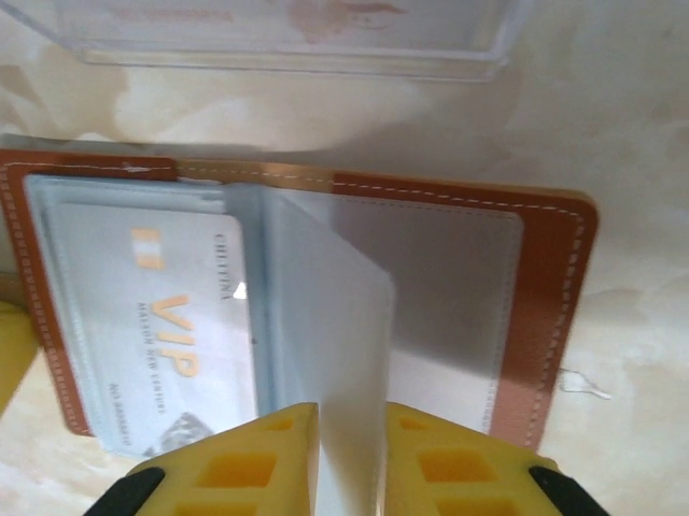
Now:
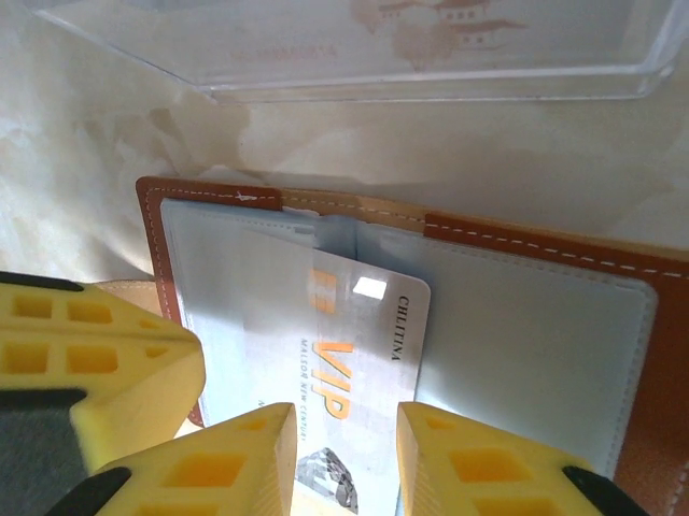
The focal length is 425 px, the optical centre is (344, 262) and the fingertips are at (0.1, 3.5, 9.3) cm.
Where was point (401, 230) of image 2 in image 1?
[308, 192]
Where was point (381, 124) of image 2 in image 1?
[271, 94]
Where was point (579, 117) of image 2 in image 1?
[443, 95]
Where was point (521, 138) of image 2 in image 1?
[398, 111]
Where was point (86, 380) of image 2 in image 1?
out of view
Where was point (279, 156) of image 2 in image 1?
[163, 124]
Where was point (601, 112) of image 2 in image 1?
[458, 92]
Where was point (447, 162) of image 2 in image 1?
[337, 131]
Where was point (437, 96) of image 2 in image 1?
[326, 69]
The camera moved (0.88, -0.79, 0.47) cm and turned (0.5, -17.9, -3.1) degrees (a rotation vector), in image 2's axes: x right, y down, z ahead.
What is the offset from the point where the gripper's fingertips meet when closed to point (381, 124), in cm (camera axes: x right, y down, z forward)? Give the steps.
Match in image 1: (271, 94)
Lens distortion: small
Without the rotation = (271, 94) rotated by (-0.5, 17.9, 3.1) degrees = (414, 98)
Shift in x = 414 - 381 = 33 px
Pixels from centre = 414 - 344 = 70 px
Depth = (focal length * move right - pixels from centre * move ahead) / shift = (425 * 0.88 - 70 * 0.47) / 33 = (374 - 32.9) / 33 = 341.1 / 33 = 10.3 cm
Right of the camera = (x - centre x) * depth / focal length = (381 - 344) * 10.3 / 425 = 0.9 cm
Down from the camera = (y - centre y) * depth / focal length = (124 - 262) * 10.3 / 425 = -3.3 cm
From the fingertips = (right, down, depth) - fingertips = (0.9, -3.3, 10.3) - (0.1, 3.5, 9.3) = (0.8, -6.8, 1.0) cm
Between the fingers? no
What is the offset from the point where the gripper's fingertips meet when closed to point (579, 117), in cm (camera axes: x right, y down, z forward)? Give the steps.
Match in image 1: (443, 95)
Lens distortion: small
Without the rotation = (443, 95) rotated by (-0.5, 17.9, 3.1) degrees = (609, 87)
Shift in x = 609 - 579 = 30 px
Pixels from centre = 609 - 344 = 265 px
Depth = (focal length * move right - pixels from centre * move ahead) / shift = (425 * 0.88 - 265 * 0.47) / 30 = (374 - 124.55) / 30 = 249.45 / 30 = 8.3 cm
Right of the camera = (x - centre x) * depth / focal length = (579 - 344) * 8.3 / 425 = 4.6 cm
Down from the camera = (y - centre y) * depth / focal length = (117 - 262) * 8.3 / 425 = -2.8 cm
From the fingertips = (right, down, depth) - fingertips = (4.6, -2.8, 8.3) - (0.1, 3.5, 9.3) = (4.5, -6.3, -1.0) cm
Between the fingers? no
